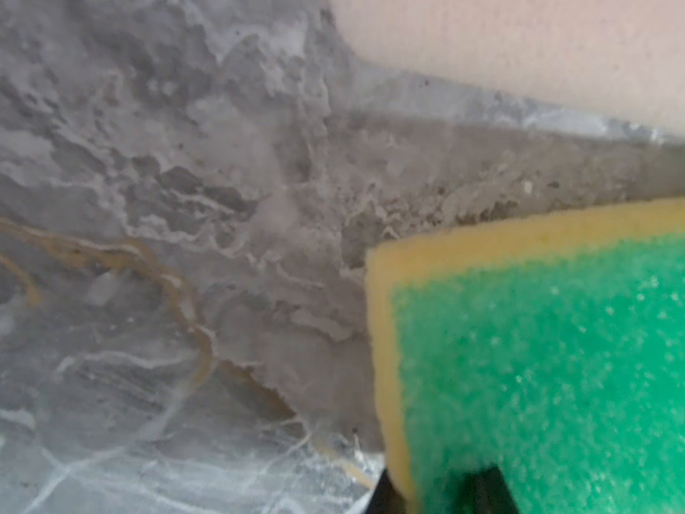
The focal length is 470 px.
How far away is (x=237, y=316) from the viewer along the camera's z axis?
0.11 m

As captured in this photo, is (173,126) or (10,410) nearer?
(173,126)

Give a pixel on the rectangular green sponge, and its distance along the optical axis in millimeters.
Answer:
(640, 381), 89 millimeters

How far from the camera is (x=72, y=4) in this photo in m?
0.09

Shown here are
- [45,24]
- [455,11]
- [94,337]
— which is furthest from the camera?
[94,337]

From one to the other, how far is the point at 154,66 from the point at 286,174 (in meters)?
0.03

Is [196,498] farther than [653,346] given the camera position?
Yes

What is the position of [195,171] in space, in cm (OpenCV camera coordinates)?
(-2.7, -1.6, 9.7)

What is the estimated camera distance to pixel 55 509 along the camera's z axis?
0.421 ft

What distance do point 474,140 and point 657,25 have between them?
3.8cm

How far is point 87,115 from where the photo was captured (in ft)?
0.31

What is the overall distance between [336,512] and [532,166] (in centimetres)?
9.4

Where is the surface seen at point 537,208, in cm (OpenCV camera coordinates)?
(4.2, -1.0, 9.6)

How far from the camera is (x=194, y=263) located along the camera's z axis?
10.4cm

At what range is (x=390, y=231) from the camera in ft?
0.33

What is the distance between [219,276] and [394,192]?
0.130 ft

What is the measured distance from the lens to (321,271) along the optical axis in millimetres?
104

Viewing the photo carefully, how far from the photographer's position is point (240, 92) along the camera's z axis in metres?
0.09
